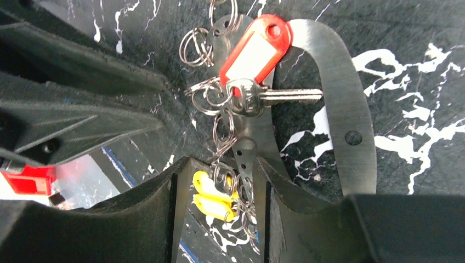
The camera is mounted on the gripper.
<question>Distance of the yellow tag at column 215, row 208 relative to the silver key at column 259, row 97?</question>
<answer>around 4.5 in</answer>
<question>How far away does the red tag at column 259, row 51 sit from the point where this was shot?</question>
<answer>around 4.7 in</answer>
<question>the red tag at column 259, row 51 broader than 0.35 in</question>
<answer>yes</answer>
